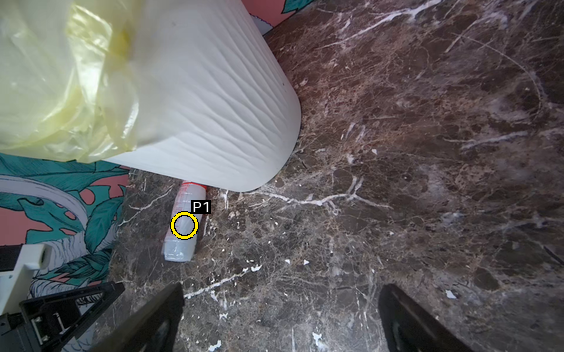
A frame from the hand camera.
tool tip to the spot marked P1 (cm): 30.4
